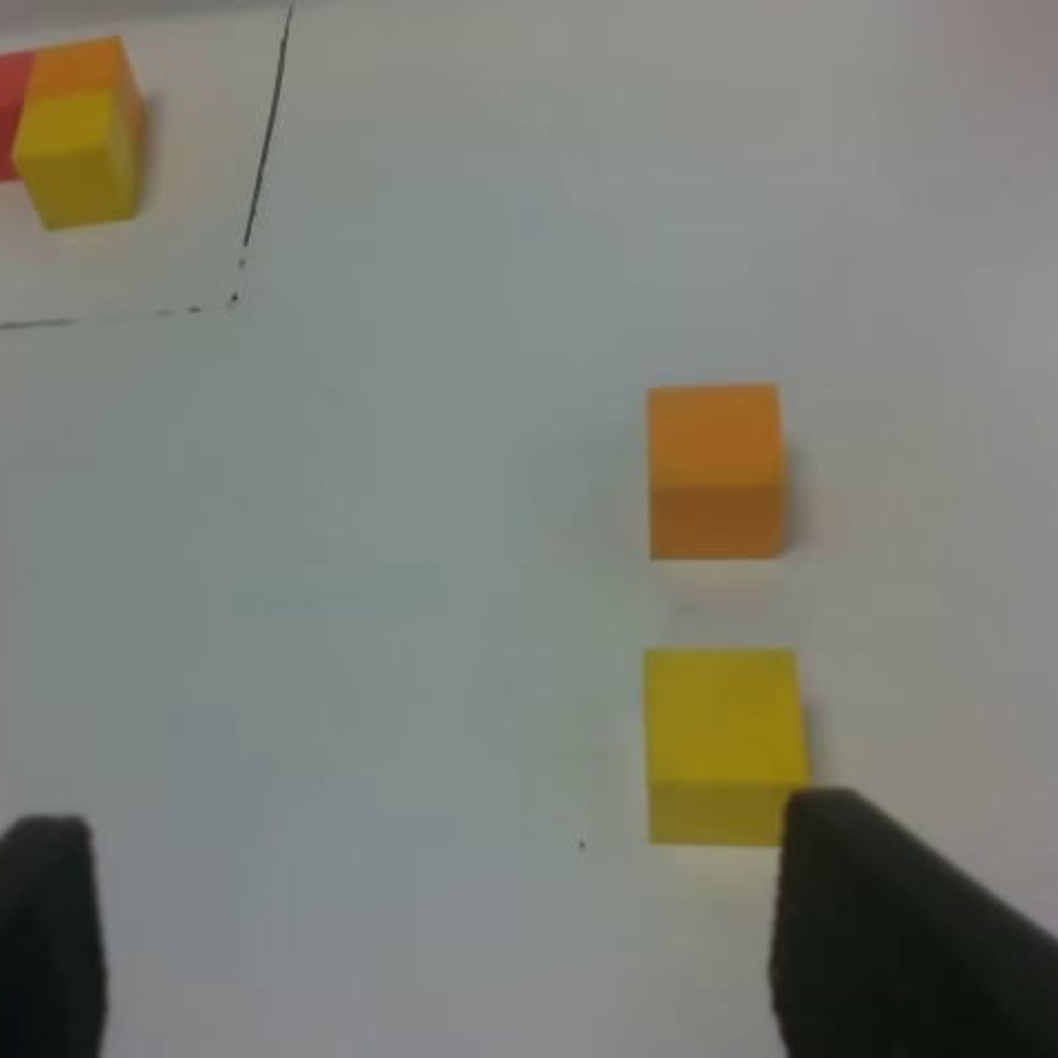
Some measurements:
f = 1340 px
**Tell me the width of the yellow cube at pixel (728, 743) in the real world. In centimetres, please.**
Approximately 4.1 cm.

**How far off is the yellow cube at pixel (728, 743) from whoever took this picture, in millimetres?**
Approximately 352 mm.

